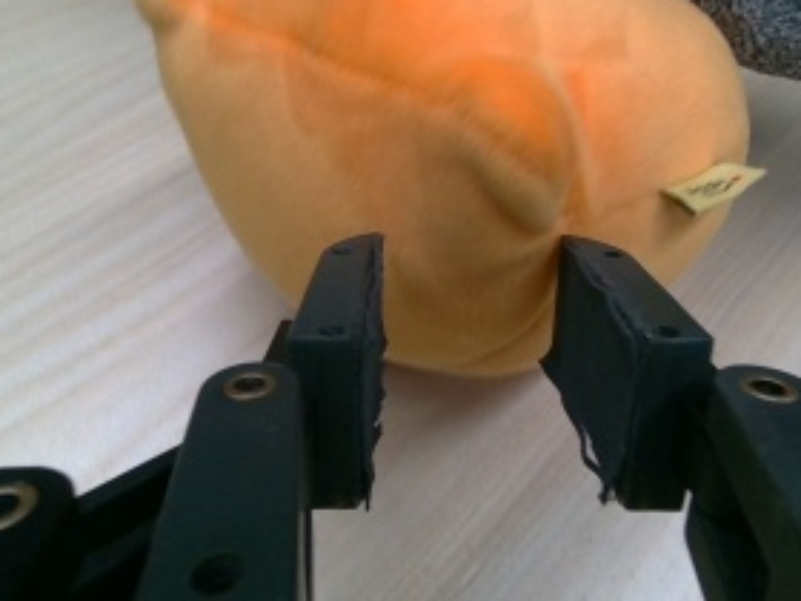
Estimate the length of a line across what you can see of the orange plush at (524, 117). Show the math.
Actual size ≈ 12.1 cm
Edges: (214, 200), (734, 62)
Size in the image = √((734 - 214)² + (200 - 62)²) = 538 px
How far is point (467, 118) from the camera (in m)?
0.114
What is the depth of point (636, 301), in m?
0.082
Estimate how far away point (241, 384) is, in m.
0.071
